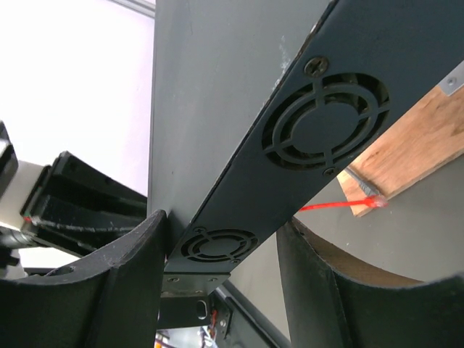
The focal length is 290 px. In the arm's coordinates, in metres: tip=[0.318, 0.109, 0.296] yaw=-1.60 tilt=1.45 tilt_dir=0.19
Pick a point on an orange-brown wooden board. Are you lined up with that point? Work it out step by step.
Orange-brown wooden board: pixel (425, 139)
Where the gripper would land, going straight down: (224, 214)
Offset right in the picture ≈ 0.001 m
Offset up in the picture ≈ 0.134 m
Picture right, in the arm's axes = (cos(yaw), sin(yaw)) = (cos(-1.60), sin(-1.60)) = (-0.029, -1.000)
Picture up, in the arm's axes = (-sin(yaw), cos(yaw)) = (1.000, -0.029)
Move = offset right · picture right + offset up · picture up = 0.001 · (-0.029, -1.000) + 0.134 · (1.000, -0.029) = (0.134, -0.005) m
Goal = tip + move = (0.318, 0.109) + (0.134, -0.005) = (0.452, 0.104) m
Length of the move = √(0.134² + (-0.005)²) = 0.134 m
Lined up (within 0.02 m)? 0.134 ≥ 0.02, so no
